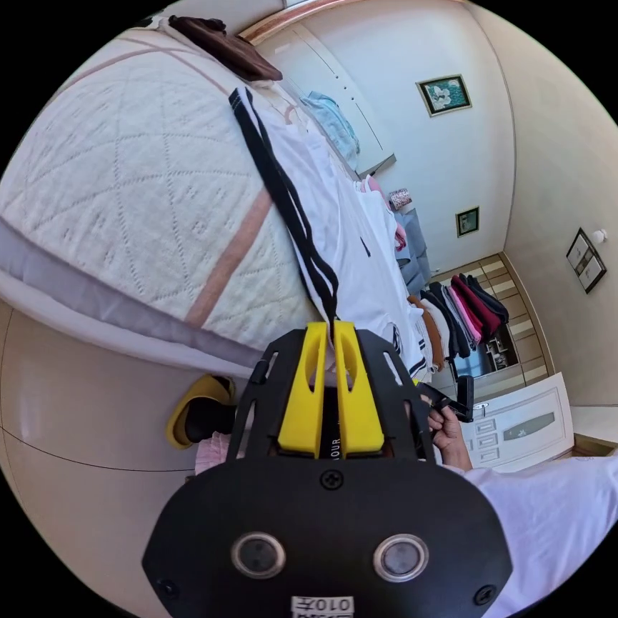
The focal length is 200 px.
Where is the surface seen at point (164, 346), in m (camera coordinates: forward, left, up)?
(0.150, 0.128, -0.031)

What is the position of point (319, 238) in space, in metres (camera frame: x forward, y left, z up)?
(0.203, -0.010, 0.073)

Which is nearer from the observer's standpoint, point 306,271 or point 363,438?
point 363,438

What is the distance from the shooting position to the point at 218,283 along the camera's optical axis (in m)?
0.133

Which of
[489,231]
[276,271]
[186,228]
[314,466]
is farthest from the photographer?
[489,231]

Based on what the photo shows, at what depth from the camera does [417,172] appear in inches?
89.24

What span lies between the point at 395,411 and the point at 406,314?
0.634m

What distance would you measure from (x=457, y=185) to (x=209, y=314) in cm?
382.2

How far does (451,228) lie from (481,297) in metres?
3.329

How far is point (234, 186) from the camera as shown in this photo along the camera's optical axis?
0.401 feet

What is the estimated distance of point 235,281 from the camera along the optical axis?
0.141m

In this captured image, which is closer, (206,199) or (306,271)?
(206,199)

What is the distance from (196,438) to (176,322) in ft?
1.643

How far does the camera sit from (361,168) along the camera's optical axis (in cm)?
221.1

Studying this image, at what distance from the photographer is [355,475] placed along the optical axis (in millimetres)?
43

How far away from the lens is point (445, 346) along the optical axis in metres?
0.855

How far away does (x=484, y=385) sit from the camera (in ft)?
9.508

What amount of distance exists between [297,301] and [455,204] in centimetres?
394.1

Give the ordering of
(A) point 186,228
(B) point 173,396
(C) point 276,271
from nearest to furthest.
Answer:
(A) point 186,228 → (C) point 276,271 → (B) point 173,396

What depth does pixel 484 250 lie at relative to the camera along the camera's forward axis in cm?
347.7

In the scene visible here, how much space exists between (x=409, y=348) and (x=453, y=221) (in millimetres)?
3818

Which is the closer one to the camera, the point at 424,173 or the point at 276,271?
the point at 276,271

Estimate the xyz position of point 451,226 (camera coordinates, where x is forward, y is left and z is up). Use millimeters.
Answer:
(3059, -2670, 1630)
